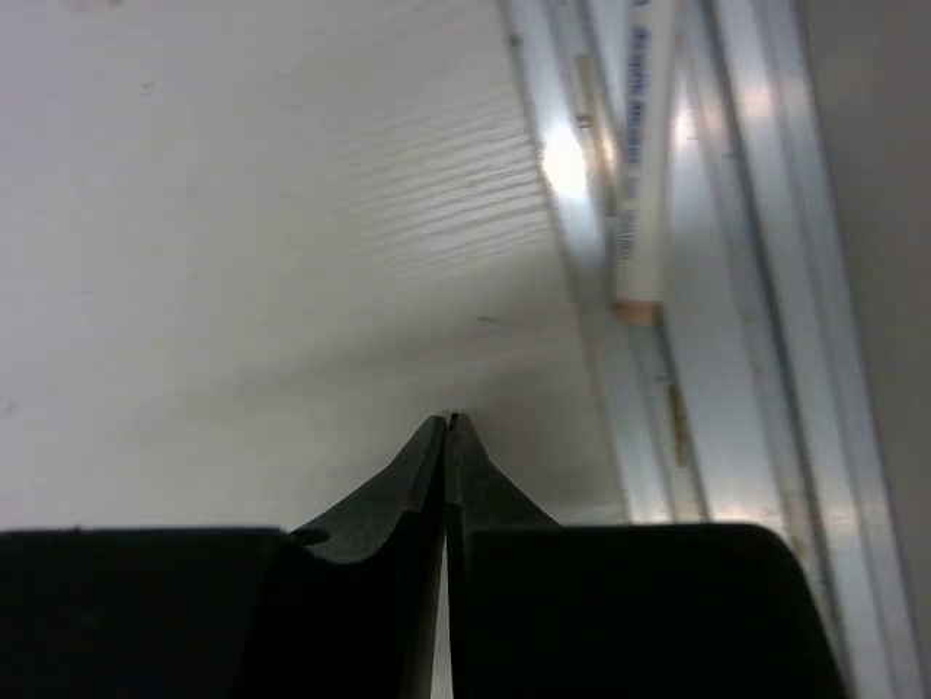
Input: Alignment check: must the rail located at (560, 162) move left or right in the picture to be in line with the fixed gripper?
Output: left
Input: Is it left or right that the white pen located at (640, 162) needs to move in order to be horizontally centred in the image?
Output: left
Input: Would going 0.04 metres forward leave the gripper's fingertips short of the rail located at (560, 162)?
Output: Yes.
